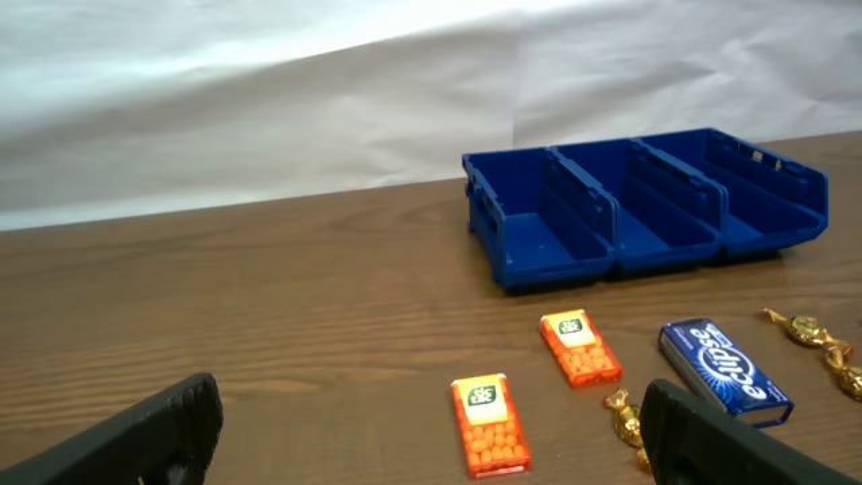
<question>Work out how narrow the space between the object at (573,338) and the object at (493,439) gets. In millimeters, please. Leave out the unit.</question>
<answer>45</answer>
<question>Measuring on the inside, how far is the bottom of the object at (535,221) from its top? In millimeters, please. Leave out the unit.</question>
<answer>80</answer>
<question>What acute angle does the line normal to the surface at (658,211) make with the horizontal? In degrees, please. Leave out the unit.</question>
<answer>4</answer>
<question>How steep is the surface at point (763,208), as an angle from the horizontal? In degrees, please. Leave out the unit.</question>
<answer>89</answer>
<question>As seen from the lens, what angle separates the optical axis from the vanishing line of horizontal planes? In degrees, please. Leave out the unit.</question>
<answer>31</answer>
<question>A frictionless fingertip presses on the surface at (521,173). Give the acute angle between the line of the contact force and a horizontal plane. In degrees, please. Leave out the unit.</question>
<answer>1</answer>
